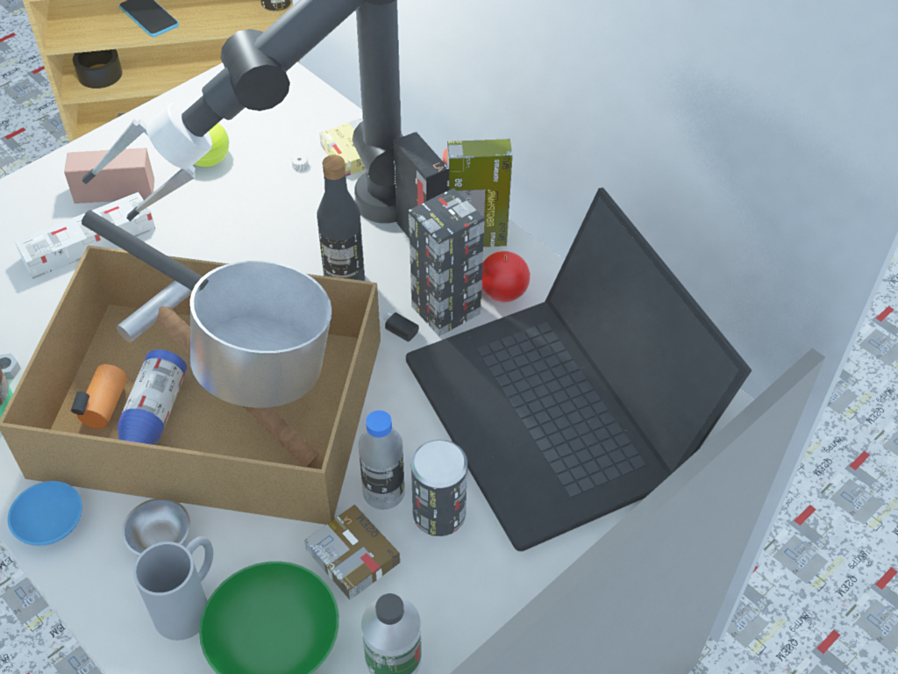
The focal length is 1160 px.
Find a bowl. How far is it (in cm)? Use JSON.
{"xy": [155, 524], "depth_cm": 142.7}
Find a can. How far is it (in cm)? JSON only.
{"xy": [438, 487], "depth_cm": 133.0}
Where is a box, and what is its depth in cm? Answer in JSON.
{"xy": [484, 182], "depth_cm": 162.8}
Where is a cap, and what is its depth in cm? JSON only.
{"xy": [80, 403], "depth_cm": 147.5}
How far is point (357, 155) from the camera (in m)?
1.816
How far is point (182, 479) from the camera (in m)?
1.405
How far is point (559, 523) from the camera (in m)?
1.422
